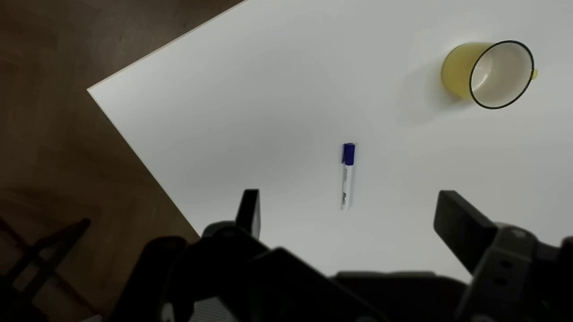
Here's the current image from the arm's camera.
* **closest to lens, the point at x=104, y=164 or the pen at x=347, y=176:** The pen at x=347, y=176
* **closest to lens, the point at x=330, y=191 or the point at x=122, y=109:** The point at x=122, y=109
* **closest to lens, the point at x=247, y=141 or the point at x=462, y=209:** The point at x=462, y=209
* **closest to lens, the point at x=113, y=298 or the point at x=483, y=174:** The point at x=483, y=174
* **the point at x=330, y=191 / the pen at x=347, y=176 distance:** 43 millimetres
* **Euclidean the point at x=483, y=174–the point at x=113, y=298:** 1672 millimetres
